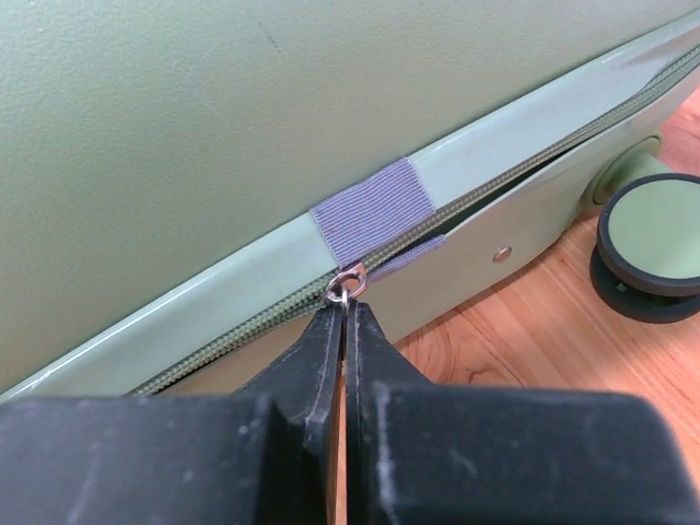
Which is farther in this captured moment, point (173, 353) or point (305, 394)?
point (173, 353)

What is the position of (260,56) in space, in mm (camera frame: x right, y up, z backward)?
(-20, 45, -102)

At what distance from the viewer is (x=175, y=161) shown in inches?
4.11

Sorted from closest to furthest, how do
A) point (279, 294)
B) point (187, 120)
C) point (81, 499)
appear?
point (81, 499)
point (187, 120)
point (279, 294)

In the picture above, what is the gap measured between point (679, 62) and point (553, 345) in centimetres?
12.9

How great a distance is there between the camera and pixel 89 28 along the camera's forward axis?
88mm

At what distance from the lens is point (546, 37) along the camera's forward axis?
131mm

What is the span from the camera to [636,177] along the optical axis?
8.45 inches

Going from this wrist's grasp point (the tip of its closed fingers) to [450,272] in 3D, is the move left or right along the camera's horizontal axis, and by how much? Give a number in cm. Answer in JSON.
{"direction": "right", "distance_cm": 4.8}

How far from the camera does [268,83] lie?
10.5 centimetres

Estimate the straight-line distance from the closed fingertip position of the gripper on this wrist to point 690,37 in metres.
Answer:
0.147

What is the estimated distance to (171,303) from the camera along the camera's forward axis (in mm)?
117

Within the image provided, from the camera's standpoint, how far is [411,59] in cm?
11.7

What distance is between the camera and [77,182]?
97 millimetres

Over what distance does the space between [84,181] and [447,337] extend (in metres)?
0.187

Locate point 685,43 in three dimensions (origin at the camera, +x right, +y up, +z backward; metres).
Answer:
(0.108, 0.070, -0.151)

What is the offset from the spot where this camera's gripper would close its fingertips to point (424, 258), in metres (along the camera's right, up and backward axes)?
(0.034, 0.018, -0.009)

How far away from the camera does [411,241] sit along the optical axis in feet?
0.441

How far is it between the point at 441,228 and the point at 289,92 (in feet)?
0.211

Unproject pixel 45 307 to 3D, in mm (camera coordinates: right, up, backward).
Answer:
(-70, -10, -106)

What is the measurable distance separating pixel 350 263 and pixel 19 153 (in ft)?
0.256

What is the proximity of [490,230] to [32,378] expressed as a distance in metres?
0.147

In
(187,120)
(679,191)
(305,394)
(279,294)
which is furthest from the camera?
(679,191)

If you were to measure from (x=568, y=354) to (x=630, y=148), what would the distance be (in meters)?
0.097

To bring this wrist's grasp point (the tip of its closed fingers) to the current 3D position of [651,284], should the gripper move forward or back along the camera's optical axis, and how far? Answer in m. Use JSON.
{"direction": "forward", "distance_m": 0.040}

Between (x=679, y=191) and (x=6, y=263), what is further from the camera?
(x=679, y=191)

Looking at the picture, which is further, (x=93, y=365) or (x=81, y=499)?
(x=93, y=365)
